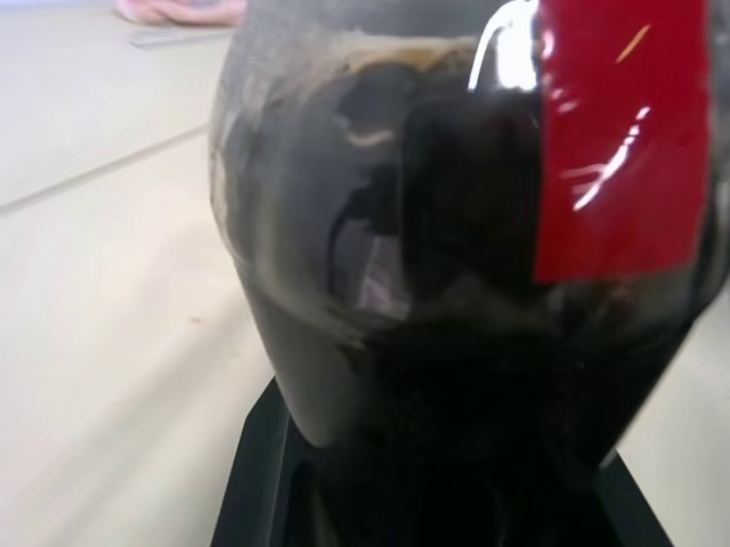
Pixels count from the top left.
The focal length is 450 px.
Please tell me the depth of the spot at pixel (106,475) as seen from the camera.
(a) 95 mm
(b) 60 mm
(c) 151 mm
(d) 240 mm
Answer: c
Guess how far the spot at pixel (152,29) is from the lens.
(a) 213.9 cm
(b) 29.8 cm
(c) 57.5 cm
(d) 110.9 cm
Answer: c
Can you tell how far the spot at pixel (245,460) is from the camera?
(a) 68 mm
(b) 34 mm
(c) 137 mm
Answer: a
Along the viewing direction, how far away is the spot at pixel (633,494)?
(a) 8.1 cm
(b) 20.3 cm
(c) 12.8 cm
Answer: a
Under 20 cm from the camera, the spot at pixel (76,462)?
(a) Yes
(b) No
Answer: a
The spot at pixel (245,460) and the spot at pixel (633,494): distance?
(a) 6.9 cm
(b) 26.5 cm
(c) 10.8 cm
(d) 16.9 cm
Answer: a
